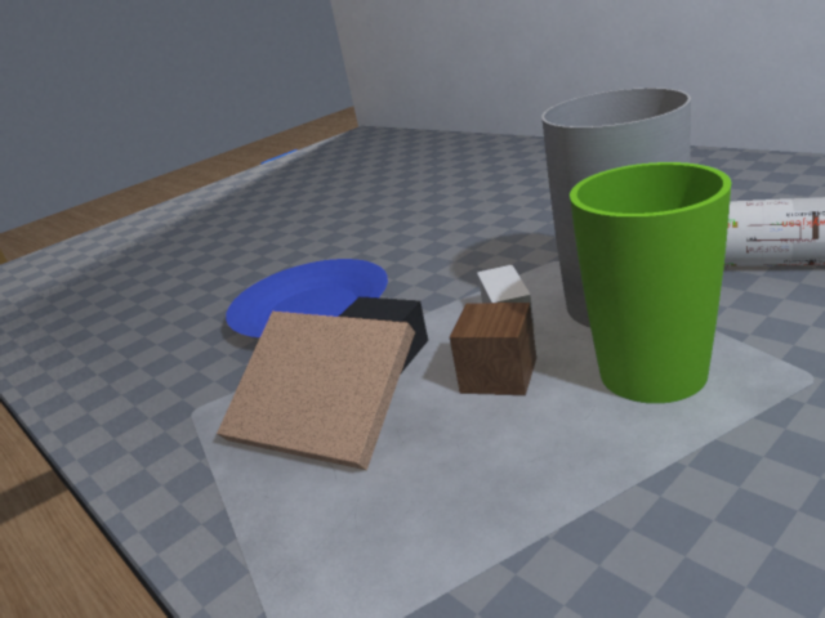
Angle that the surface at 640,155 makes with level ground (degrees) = 90
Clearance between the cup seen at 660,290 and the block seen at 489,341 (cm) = 4.4
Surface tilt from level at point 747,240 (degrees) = 78
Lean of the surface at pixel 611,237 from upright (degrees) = 2
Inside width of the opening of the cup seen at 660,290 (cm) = 8.6
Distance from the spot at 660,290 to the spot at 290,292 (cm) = 41.6
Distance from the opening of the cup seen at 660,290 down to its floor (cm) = 13.5
